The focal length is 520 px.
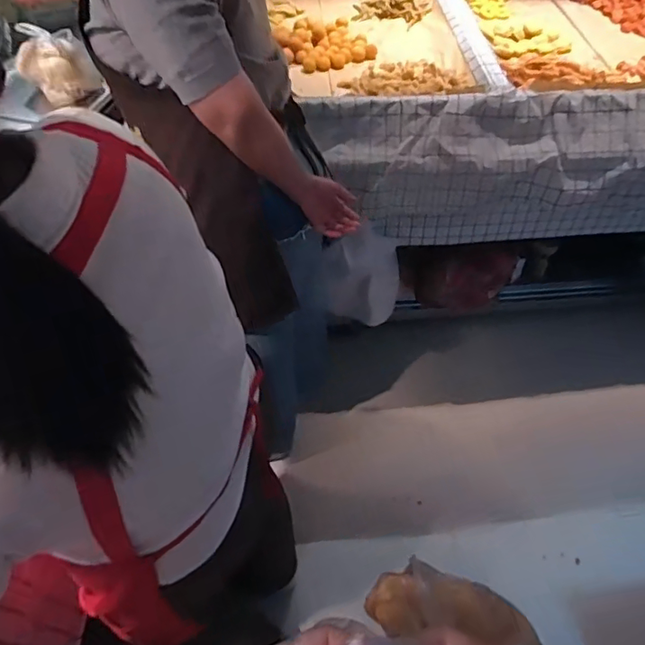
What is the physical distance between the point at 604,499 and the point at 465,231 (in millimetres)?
962

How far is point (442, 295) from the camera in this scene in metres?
1.751

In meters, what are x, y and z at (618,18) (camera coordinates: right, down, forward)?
(1.001, -1.029, 1.612)

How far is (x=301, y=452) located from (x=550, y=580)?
0.790 m

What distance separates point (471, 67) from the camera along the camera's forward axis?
1328 mm

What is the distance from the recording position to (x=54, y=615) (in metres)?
0.885

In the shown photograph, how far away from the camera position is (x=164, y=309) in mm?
461

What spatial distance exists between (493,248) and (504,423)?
1.931 ft

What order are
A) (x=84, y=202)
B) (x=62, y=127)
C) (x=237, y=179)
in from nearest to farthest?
(x=84, y=202), (x=62, y=127), (x=237, y=179)

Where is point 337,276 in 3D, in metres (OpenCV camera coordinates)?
(0.042, -0.130, 1.415)

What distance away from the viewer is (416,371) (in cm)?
175.6

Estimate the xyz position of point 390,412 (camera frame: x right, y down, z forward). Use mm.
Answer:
(225, 287, 1727)

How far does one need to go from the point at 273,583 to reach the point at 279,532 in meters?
0.148

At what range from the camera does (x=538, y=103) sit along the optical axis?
1.212 meters

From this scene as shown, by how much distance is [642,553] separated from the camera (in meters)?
1.533

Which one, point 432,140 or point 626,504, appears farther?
point 626,504

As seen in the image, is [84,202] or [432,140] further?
[432,140]

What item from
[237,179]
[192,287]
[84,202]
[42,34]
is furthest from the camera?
[42,34]

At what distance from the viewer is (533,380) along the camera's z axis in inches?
69.67

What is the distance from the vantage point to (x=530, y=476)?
5.507ft

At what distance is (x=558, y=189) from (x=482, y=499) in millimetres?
966

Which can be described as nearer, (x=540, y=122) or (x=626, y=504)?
(x=540, y=122)

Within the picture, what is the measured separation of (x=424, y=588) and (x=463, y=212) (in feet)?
3.390
